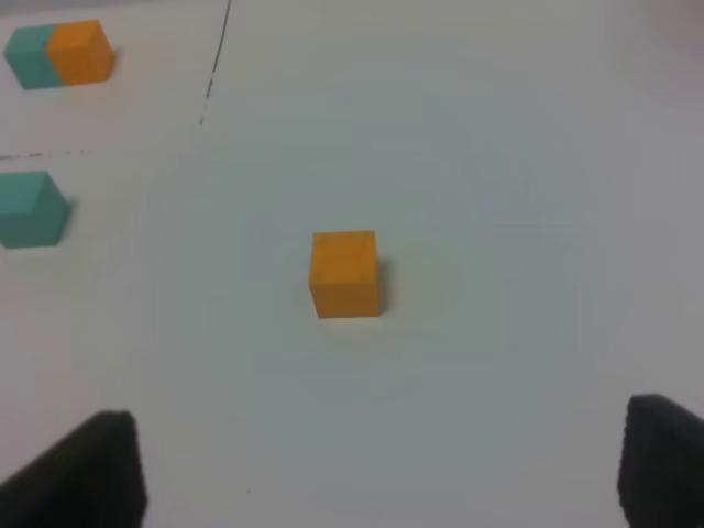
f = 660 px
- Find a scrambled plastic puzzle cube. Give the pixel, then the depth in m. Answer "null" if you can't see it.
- null
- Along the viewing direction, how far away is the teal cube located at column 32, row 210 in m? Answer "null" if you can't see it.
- 0.464 m.
